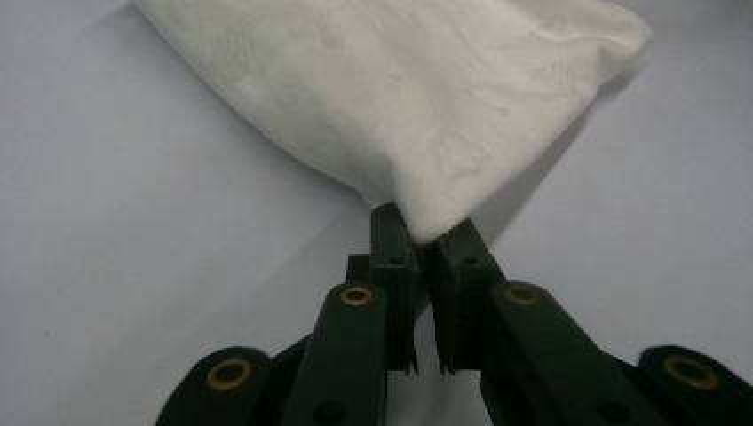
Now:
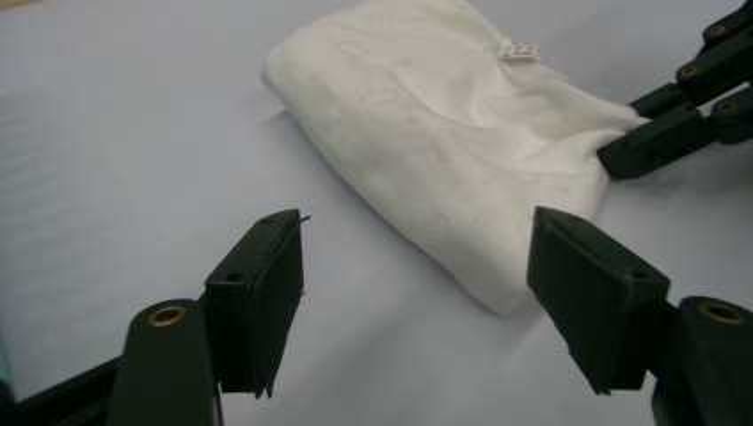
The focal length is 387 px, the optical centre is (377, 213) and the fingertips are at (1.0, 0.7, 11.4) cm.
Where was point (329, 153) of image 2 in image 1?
[189, 56]
